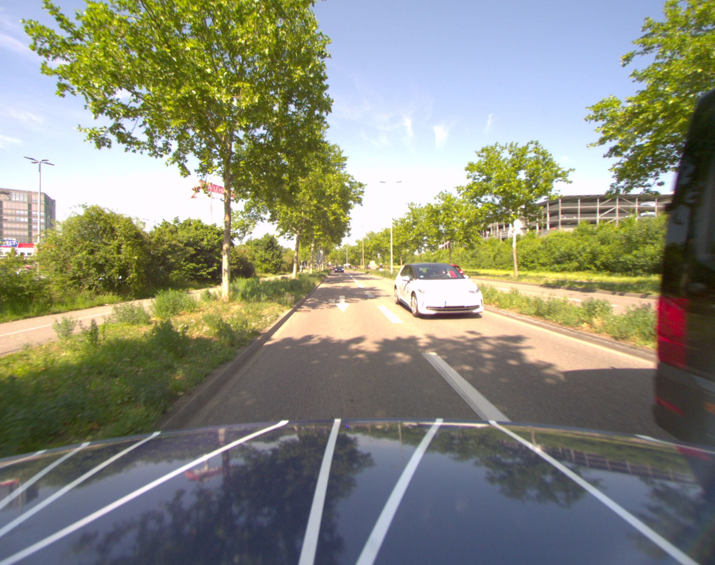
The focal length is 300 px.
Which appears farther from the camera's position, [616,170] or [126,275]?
[616,170]

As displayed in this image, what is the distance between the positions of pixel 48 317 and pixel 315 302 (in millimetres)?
9138

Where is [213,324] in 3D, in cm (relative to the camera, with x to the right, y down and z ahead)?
(-356, 103, 722)

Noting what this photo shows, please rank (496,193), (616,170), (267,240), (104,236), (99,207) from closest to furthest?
1. (99,207)
2. (104,236)
3. (616,170)
4. (496,193)
5. (267,240)

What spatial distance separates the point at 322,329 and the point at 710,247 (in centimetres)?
693

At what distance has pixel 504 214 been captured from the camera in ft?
84.0

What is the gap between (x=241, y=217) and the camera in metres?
23.1

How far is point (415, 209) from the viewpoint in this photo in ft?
173

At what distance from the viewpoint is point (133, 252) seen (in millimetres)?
12481

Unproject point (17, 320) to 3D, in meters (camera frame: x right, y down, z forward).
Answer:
(-10.16, 1.14, 8.35)

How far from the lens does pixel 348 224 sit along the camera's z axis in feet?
132

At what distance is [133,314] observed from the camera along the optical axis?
23.7ft

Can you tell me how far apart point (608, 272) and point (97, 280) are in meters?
37.5

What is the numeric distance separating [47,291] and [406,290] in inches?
547

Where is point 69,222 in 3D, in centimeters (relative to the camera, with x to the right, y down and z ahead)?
(-1188, -245, 1149)

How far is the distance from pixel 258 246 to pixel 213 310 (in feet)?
127

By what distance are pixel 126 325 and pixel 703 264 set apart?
30.3 ft

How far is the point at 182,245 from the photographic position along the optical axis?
65.8ft

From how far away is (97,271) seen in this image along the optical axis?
12402mm

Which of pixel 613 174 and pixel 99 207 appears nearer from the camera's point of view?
pixel 99 207

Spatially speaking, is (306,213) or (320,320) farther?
(306,213)

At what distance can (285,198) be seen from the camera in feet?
36.8

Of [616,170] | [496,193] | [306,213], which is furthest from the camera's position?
[496,193]
